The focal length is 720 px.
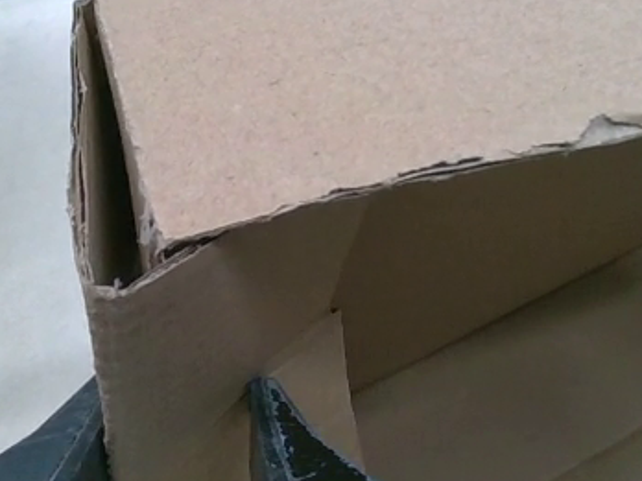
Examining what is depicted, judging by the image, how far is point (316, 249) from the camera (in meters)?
0.114

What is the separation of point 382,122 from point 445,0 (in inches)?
1.19

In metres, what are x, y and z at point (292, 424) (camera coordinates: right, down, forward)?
(-0.005, 0.029, 0.114)

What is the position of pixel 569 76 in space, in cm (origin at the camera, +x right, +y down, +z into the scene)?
(3.6, -2.4, 11.3)

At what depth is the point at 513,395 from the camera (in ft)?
0.915

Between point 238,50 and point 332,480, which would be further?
point 238,50

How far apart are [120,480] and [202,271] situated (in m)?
0.041

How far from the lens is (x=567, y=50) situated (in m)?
0.117

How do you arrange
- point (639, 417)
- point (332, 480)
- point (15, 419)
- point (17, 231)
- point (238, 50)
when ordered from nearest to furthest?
point (332, 480)
point (238, 50)
point (15, 419)
point (639, 417)
point (17, 231)

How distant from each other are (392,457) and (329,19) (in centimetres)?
18.1

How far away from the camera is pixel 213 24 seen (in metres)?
0.116

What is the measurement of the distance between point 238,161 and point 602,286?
0.250m

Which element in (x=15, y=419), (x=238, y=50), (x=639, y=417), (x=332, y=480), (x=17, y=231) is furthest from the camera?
(x=17, y=231)

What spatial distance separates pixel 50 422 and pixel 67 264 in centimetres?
21.6

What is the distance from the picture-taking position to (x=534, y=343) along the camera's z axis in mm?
294

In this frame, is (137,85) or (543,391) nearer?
(137,85)

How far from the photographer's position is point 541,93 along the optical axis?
111 millimetres

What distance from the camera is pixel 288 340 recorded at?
13.4 centimetres

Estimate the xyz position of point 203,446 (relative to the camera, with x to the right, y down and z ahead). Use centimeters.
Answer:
(-2.2, 3.8, 13.0)

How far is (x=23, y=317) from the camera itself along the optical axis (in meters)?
0.288

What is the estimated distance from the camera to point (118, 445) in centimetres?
10.8
